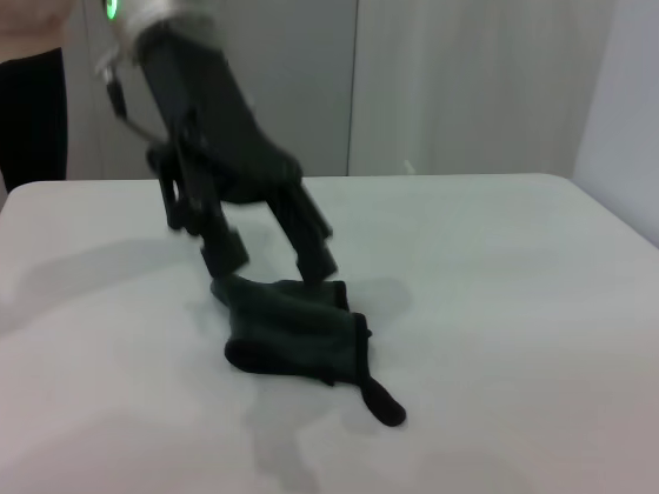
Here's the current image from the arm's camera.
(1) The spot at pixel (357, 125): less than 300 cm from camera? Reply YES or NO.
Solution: YES
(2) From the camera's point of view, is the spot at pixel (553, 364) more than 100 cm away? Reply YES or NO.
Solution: NO
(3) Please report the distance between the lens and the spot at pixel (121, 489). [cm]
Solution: The camera is 37 cm from the spot at pixel (121, 489).
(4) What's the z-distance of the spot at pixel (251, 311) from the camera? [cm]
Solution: Depth: 49 cm.
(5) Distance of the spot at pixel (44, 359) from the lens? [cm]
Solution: The depth is 46 cm.
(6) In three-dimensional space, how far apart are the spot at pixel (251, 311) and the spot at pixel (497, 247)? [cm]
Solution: Around 26 cm, point to point.
